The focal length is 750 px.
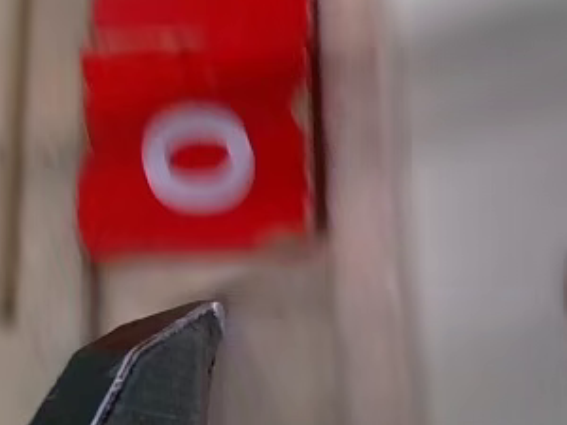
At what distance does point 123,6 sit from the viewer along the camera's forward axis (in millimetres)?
112

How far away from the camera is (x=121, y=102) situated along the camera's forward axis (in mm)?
108

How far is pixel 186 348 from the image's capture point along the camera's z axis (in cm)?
8.7

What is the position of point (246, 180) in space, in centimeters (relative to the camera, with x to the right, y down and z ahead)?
(-0.5, -0.4, 10.4)

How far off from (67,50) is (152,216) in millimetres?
33

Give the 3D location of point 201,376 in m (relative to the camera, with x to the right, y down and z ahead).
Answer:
(-0.010, 0.021, 0.097)

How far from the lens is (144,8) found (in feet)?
0.37

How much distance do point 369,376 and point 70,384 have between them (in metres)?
0.04

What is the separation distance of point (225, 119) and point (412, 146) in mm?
29

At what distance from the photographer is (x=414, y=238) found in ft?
0.36

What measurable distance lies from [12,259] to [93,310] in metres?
0.01

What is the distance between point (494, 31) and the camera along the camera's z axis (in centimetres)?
11.9

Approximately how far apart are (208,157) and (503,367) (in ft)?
0.17

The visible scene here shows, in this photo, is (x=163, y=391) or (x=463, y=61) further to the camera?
(x=463, y=61)

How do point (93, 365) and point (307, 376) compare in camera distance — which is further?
point (307, 376)

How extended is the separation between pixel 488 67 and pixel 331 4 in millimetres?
27

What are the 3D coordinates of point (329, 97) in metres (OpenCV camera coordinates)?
(0.007, -0.017, 0.115)

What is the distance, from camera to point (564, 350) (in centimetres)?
10.4

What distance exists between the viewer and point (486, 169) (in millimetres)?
113

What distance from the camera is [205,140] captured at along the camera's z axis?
0.10m

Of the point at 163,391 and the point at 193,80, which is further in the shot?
the point at 193,80
